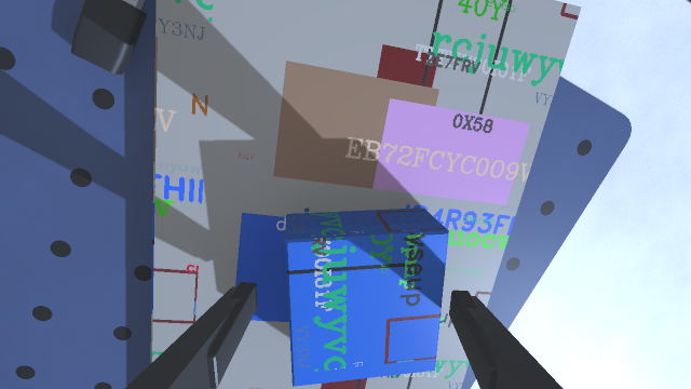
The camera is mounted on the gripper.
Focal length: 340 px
Q: How much distance separates the camera from the plug? Tell me briefly.
A: 4.6 inches.
Q: Is the target, the plug, left or right of where the fingers are? Tell me briefly.
A: For the plug, it's left.
Q: Can you tell me the distance from the gripper's fingers to the book? Tell me briefly.
A: Estimated at 2.4 inches.
Q: how far do I still have to push forward to be even with the spot at pixel <439, 148>
Tell me briefly.
A: Around 1.0 inches forward.
